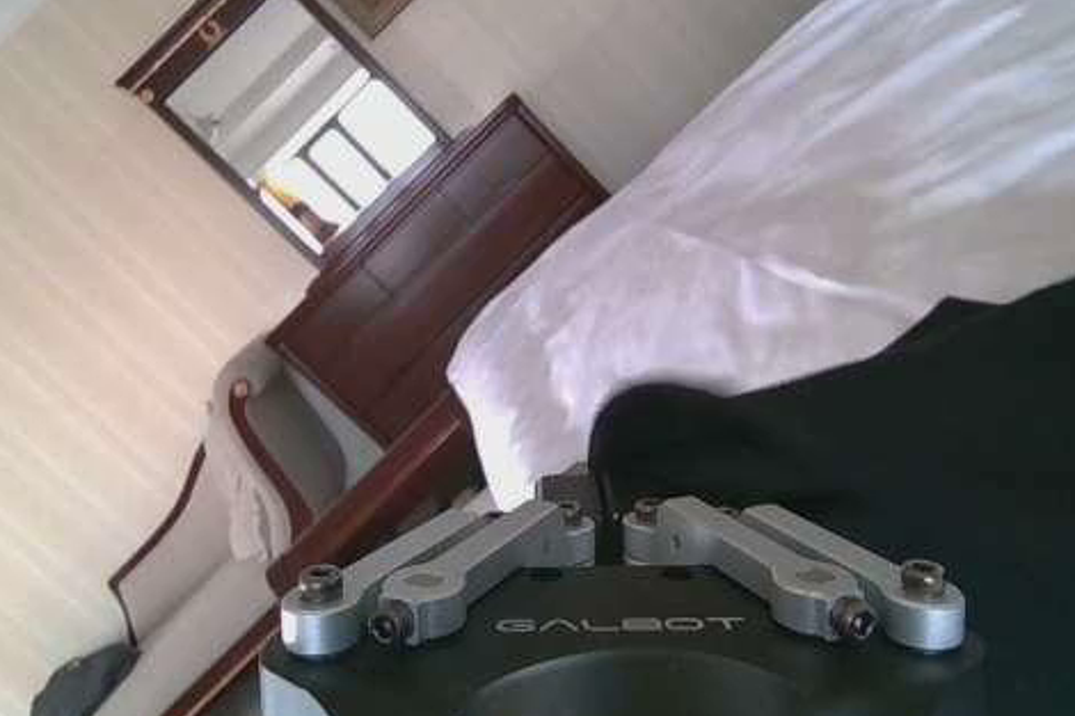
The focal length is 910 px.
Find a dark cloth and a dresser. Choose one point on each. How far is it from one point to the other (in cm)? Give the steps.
Dark cloth: pixel (78, 682), depth ~ 293.5 cm
Dresser: pixel (399, 287), depth ~ 294.8 cm
Difference across the image ~ 167.2 cm
Depth difference = 294.8 - 293.5 = 1.3 cm
Distance = sqrt(difference across the image**2 + depth difference**2) = sqrt(167.2**2 + 1.3**2) = 167.2 cm
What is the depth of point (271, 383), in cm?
283.6
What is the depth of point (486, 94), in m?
3.371
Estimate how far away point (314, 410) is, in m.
3.121
